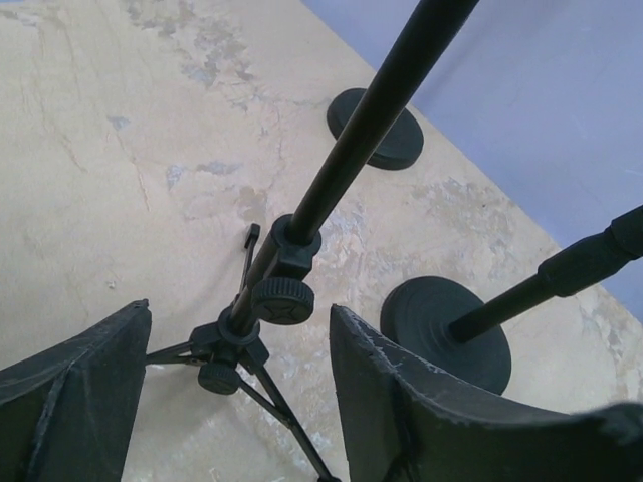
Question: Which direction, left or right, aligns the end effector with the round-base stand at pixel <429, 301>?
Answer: Right.

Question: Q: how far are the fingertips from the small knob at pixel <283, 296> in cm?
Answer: 1.7 centimeters.

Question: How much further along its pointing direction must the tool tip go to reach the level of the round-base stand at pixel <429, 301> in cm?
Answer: 11.5 centimeters.

